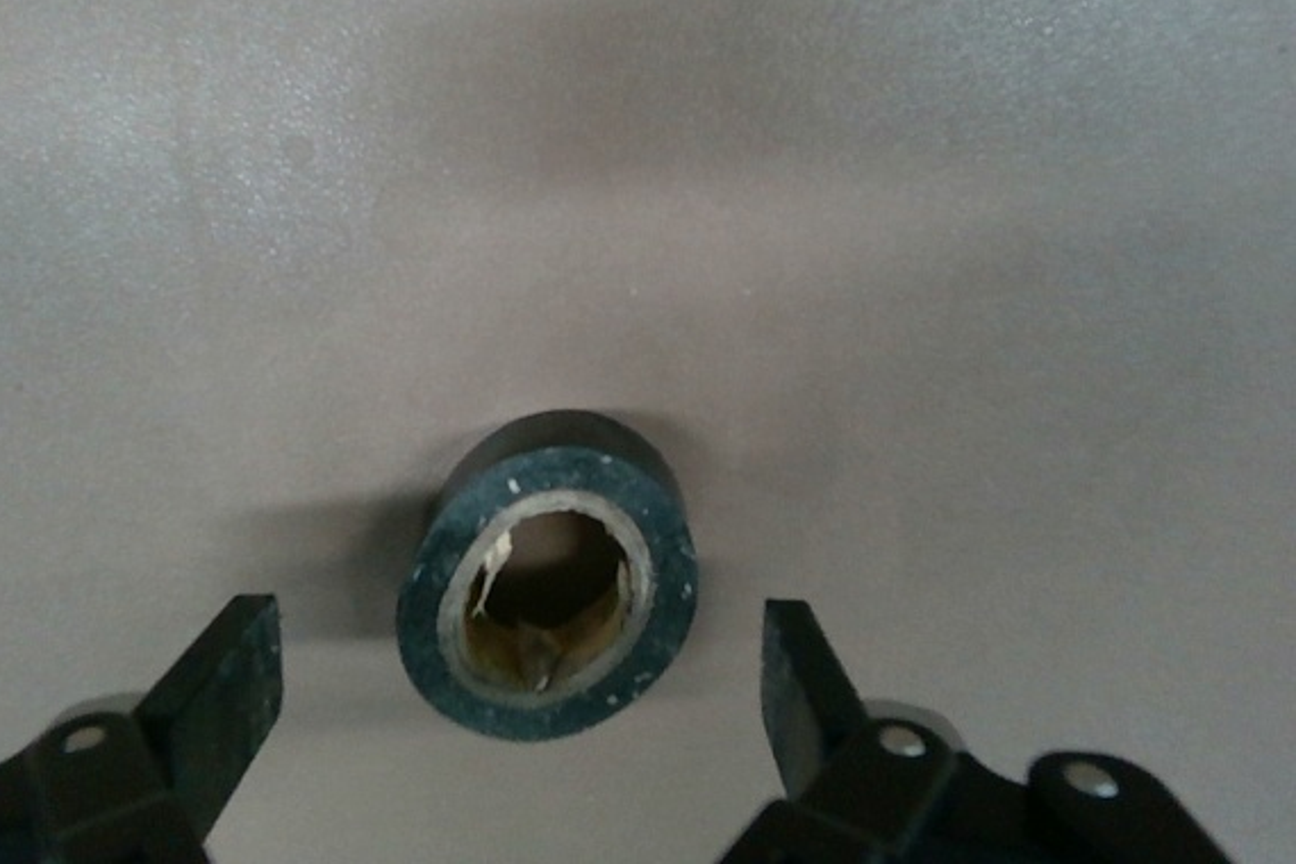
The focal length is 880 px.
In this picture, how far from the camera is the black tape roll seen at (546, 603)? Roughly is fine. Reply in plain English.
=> The black tape roll seen at (546, 603) is at a depth of 0.16 m.
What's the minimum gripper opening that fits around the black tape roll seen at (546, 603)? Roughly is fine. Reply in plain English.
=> The width of the black tape roll seen at (546, 603) is 0.05 m.
